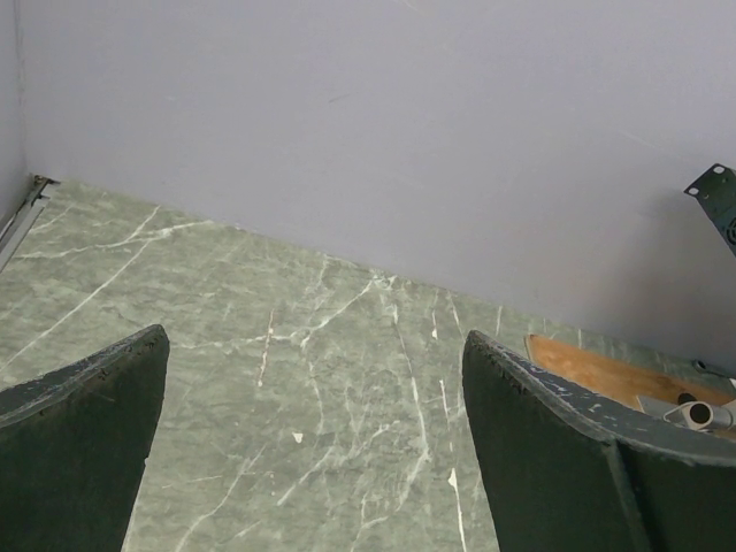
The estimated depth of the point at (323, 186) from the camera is 60.9 centimetres.
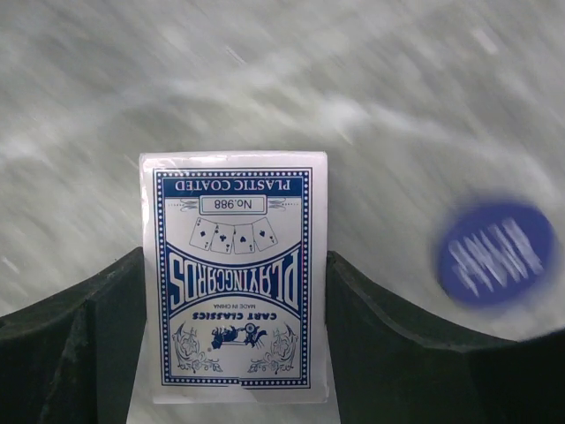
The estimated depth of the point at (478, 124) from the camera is 15.4 centimetres.
